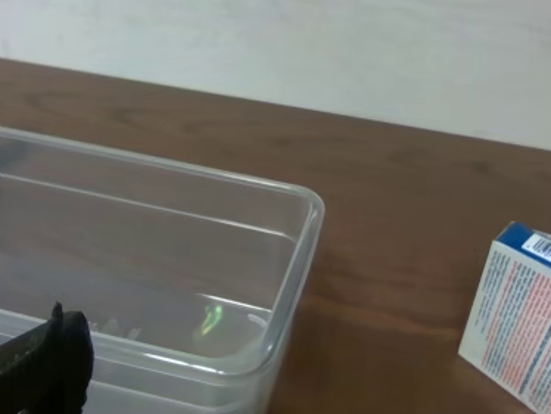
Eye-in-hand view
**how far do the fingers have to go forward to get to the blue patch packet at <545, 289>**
The blue patch packet at <545, 289> is 0.126 metres ahead.

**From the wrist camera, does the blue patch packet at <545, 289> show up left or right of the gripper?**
That's right.

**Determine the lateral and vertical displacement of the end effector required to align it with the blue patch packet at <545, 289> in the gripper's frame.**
The alignment correction needed for the blue patch packet at <545, 289> in the gripper frame is 0.110 metres to the right and 0.080 metres down.

